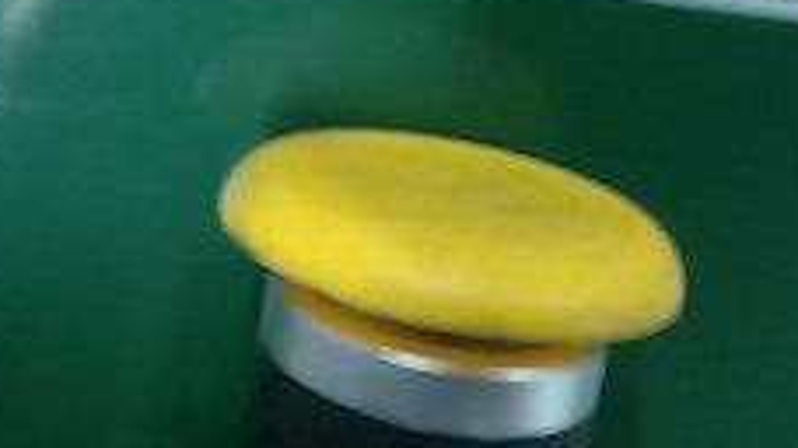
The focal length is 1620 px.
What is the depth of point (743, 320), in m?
0.16
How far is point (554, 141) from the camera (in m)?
0.16
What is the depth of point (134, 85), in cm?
15.3
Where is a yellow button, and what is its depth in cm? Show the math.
Position in the image: (418, 229)
Opposite edges: (221, 199), (680, 276)
Span in pixels = sqrt((680 - 221)^2 + (276 - 199)^2) = 465 px
Actual span ≈ 4.1 cm
Depth = focal length * actual span / span in pixels = 1620 * 4.1 / 465 = 14.3 cm
